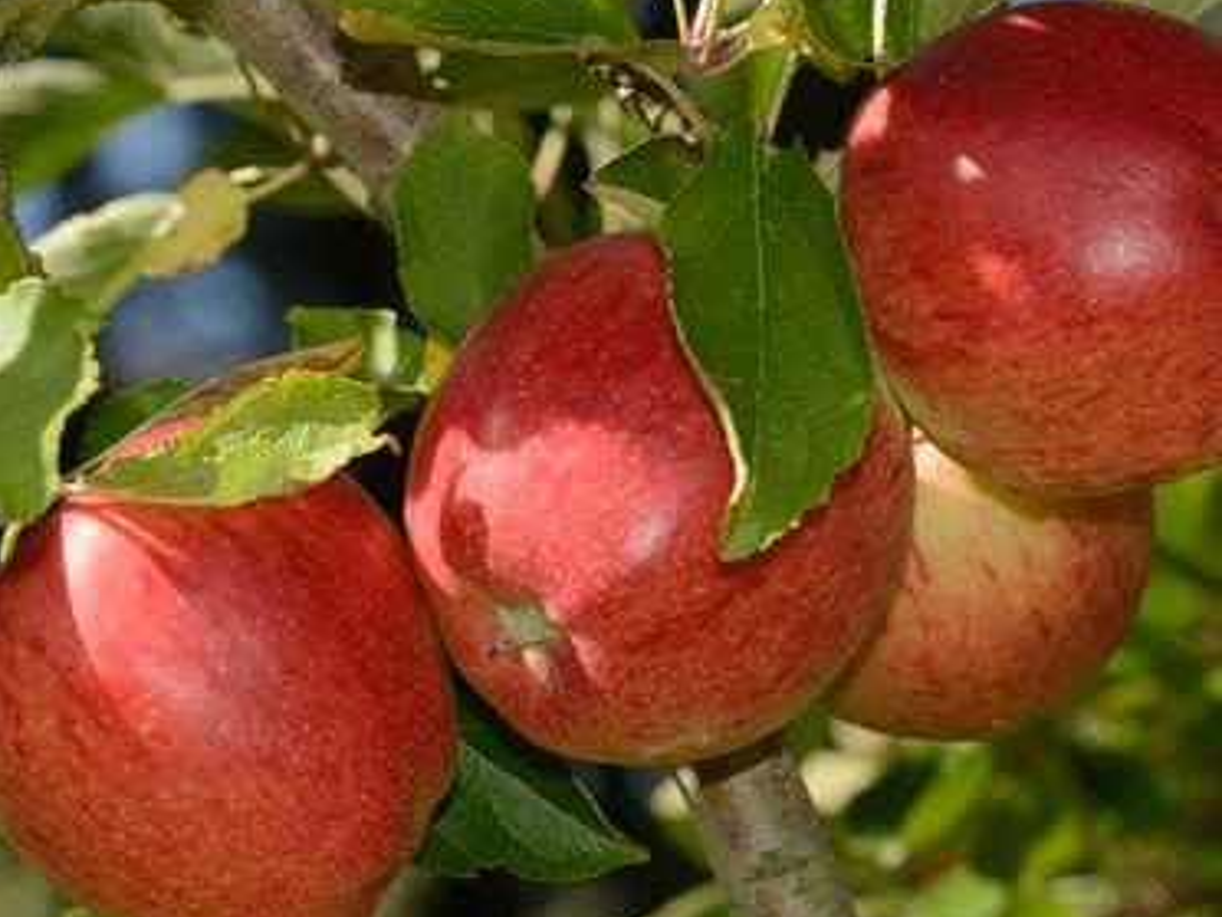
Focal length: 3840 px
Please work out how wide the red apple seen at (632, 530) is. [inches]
3 inches
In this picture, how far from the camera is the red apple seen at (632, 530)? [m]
0.52 metres
